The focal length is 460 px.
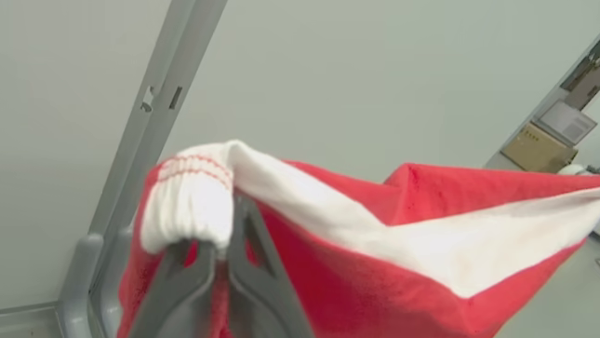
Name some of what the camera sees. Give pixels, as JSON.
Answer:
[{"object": "red garment", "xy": [356, 312]}]

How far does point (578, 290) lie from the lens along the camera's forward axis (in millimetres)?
2124

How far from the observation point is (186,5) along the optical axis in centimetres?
42.2

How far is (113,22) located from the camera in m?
0.39

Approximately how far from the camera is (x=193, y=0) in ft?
1.39

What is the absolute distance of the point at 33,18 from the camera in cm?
34.2
